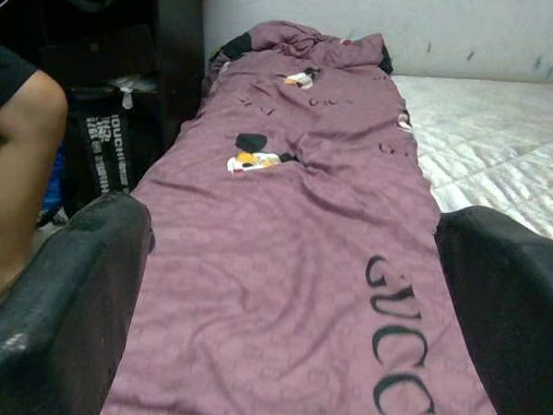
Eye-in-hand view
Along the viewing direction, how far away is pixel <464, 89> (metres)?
~1.199 m
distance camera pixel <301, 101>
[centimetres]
~91.8 cm
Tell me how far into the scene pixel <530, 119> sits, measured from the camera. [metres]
~0.979 m
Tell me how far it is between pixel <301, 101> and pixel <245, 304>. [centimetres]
~61.0 cm
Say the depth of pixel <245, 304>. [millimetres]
~396 mm
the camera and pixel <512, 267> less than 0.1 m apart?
yes
